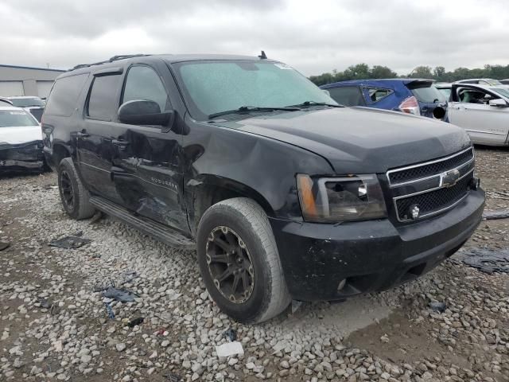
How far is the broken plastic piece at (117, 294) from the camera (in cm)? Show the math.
Edge pixels: (103, 290), (135, 300)
Real span ≈ 27.0 cm
Span in the image = √((135 − 103)² + (300 − 290)²) = 34 px
Focal length ≈ 400 px
Depth = focal length × real span ÷ span in the image = 400 × 27.0 ÷ 34 = 317.6 cm
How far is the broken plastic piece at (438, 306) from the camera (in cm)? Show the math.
Edge pixels: (428, 304), (446, 308)
Real span ≈ 13.1 cm
Span in the image = √((446 − 428)² + (308 − 304)²) = 18 px
Depth = focal length × real span ÷ span in the image = 400 × 13.1 ÷ 18 = 291.1 cm
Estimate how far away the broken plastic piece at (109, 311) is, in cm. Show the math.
Edge pixels: (106, 302), (112, 319)
Real span ≈ 13.1 cm
Span in the image = √((112 − 106)² + (319 − 302)²) = 18 px
Depth = focal length × real span ÷ span in the image = 400 × 13.1 ÷ 18 = 291.1 cm
